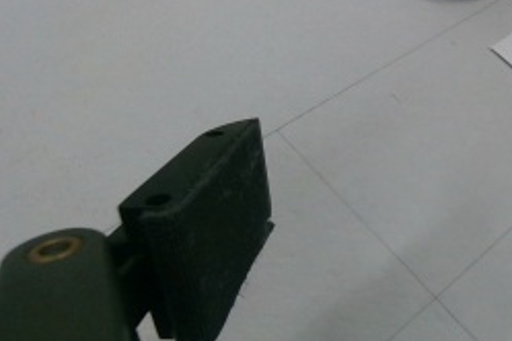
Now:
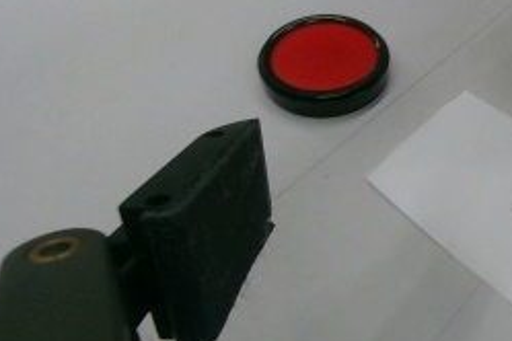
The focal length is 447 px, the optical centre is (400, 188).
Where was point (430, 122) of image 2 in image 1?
out of view
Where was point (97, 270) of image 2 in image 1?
on the gripper
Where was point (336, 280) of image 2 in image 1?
[465, 124]
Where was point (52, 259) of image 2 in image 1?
on the gripper
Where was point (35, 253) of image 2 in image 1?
on the gripper
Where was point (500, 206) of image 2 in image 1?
out of view
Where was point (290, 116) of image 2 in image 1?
out of view
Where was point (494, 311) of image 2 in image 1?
out of view
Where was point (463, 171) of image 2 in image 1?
out of view
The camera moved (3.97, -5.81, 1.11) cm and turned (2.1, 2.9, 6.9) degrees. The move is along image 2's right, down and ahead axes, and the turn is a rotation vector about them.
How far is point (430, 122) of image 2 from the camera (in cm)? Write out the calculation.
In image 1: out of view, so can't triangulate
Estimated depth ≈ 22.3 cm
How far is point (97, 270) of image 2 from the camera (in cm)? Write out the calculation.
In image 1: it moves with the camera, so can't triangulate
Estimated depth ≈ 6.2 cm
